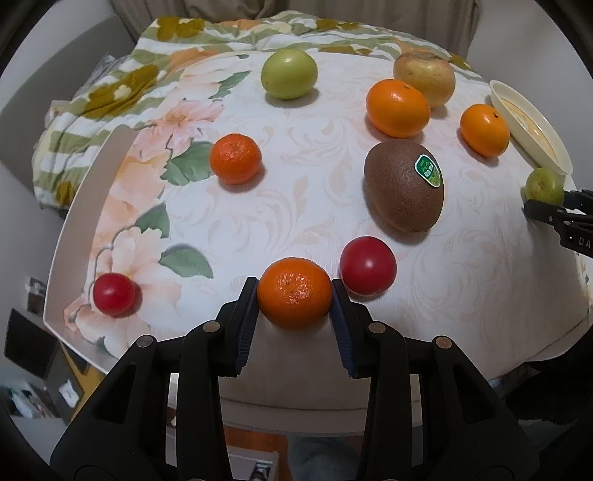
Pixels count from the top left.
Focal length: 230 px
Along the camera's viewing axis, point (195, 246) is 14.1cm out.
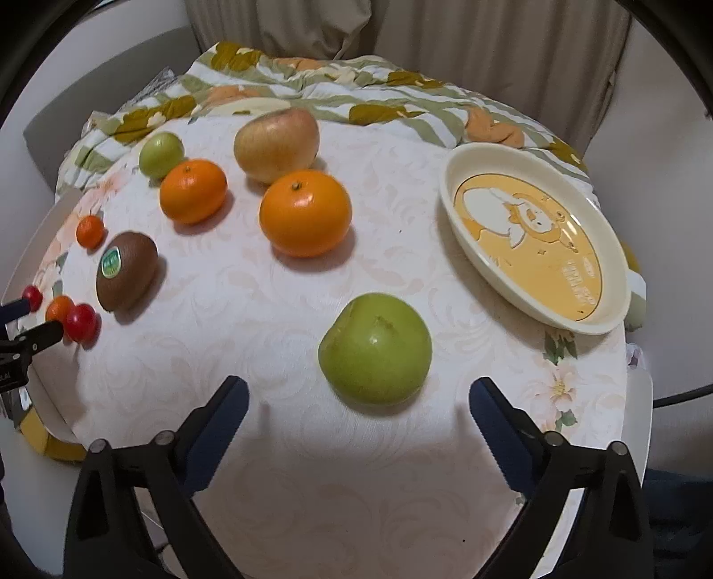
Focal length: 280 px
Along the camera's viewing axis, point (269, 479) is 11.7cm out.
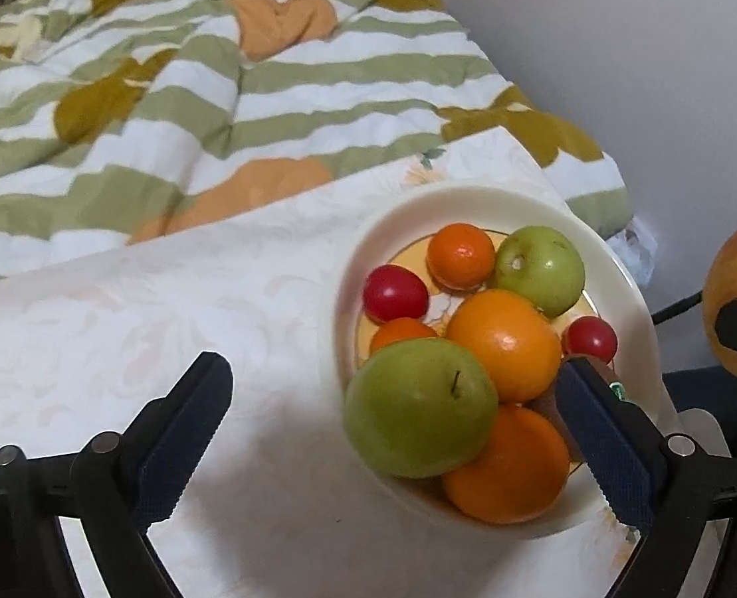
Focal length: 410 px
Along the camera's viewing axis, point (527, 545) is 17.9cm out.
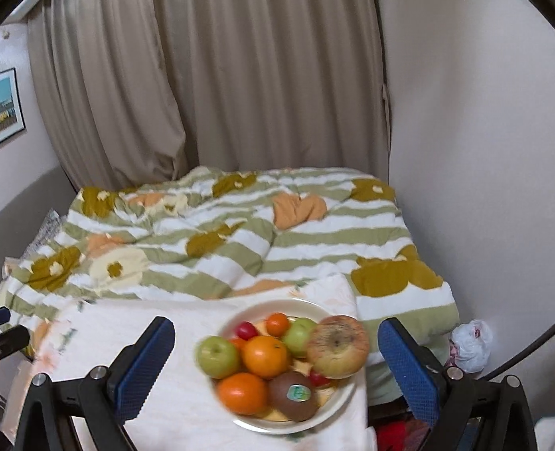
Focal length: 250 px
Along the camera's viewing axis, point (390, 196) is 98.4cm out.
